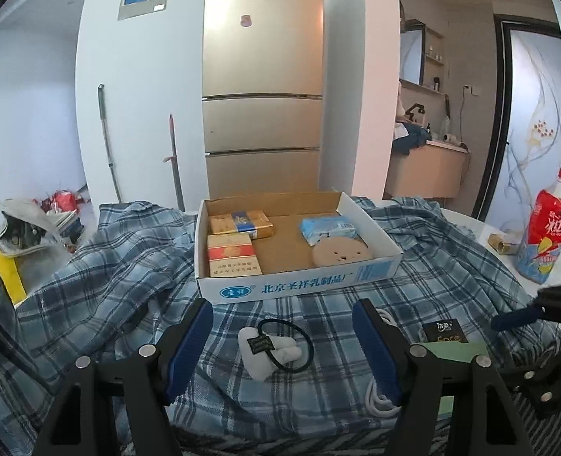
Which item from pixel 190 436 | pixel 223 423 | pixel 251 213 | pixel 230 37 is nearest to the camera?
pixel 190 436

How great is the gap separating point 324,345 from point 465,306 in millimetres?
190

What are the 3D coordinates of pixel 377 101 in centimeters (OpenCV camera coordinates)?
(50.6, -67.3, 108.3)

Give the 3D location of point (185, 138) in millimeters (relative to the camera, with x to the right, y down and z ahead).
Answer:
(-585, -556, 1353)

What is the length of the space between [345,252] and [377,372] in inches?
9.33

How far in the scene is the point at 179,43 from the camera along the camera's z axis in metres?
1.04

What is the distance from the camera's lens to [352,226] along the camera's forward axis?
343 mm

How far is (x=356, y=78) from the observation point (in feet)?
3.52

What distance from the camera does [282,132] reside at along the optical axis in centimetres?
100.4

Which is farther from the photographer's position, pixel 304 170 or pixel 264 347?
pixel 304 170

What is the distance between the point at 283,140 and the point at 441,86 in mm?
1657

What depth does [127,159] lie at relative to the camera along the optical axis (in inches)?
51.26

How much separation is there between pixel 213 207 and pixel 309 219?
149 millimetres

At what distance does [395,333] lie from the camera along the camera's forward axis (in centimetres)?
7.8

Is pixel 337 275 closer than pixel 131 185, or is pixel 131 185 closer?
pixel 337 275

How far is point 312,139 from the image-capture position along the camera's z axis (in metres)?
1.05

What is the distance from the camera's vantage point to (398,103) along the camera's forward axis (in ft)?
3.73

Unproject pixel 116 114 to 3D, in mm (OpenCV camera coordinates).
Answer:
(-1018, -719, 1141)

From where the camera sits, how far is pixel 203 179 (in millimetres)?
1513

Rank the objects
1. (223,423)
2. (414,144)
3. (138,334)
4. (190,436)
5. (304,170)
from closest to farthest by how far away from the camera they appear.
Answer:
(190,436), (223,423), (138,334), (304,170), (414,144)

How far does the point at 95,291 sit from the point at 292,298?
229mm

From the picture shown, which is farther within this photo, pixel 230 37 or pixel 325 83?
pixel 325 83

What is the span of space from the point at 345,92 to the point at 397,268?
1.25m
